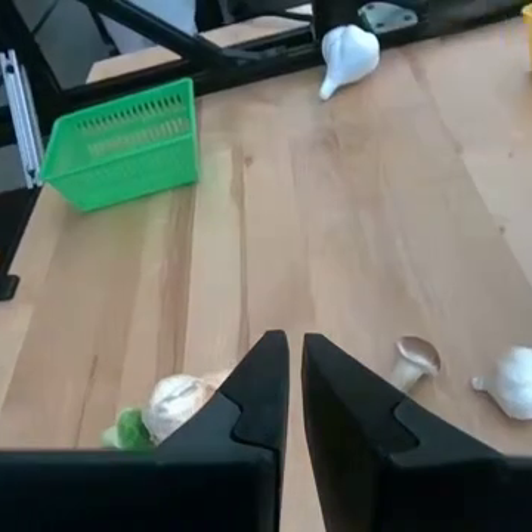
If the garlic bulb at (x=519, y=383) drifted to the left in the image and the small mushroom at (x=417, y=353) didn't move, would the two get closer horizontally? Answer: yes
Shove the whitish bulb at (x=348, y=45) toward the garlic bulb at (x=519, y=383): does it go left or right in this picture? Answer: right
